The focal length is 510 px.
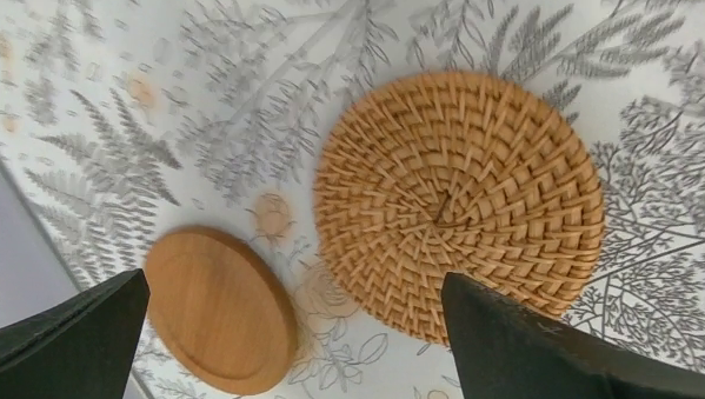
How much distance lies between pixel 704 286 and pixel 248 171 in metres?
0.158

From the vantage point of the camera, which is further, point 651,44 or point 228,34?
point 228,34

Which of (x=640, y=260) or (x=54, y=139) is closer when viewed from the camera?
(x=640, y=260)

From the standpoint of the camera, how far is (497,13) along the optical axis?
154 millimetres

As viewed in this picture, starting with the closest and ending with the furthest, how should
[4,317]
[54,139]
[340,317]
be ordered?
[340,317] < [54,139] < [4,317]

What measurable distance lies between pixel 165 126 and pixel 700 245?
0.198 meters

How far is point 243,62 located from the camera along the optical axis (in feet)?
0.632

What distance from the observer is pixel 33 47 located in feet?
0.776

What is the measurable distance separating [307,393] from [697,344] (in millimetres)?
153

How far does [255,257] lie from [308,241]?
1.12 inches

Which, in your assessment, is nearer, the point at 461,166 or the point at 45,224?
the point at 461,166

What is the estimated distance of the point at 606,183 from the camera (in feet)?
0.515

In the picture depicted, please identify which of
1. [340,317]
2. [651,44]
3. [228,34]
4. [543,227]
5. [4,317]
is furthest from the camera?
[4,317]

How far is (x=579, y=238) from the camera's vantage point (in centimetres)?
16.1

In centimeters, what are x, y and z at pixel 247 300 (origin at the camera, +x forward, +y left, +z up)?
(22.3, 4.8, -4.6)

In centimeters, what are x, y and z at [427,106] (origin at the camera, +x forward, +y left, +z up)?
(16.6, -2.3, 2.9)

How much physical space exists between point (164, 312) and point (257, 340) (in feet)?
0.191

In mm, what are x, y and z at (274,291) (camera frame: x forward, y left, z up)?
(217, 34, -40)

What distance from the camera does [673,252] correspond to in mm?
156

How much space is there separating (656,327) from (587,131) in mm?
66

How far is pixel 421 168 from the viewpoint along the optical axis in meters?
0.173

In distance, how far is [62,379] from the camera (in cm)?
9.1

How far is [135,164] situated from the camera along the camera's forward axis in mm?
234
